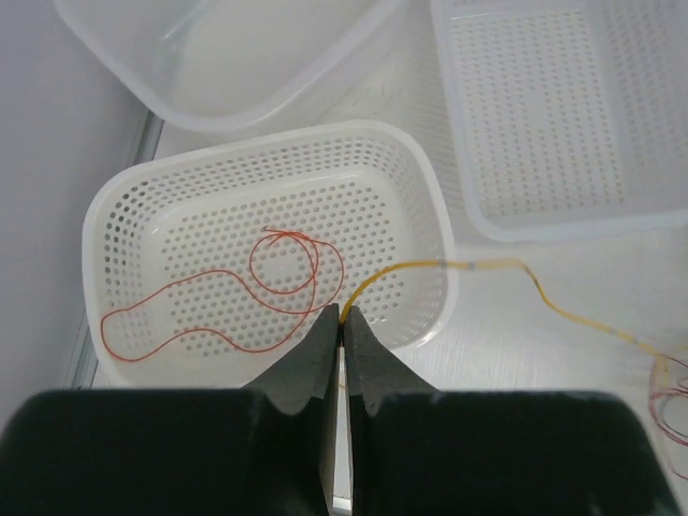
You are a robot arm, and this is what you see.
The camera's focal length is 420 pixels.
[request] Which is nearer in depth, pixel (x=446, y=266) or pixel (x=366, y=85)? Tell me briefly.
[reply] That's pixel (x=446, y=266).
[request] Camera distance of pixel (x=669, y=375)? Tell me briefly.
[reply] That's 45.6 centimeters.
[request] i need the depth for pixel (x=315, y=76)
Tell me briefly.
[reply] Around 37.0 centimeters.
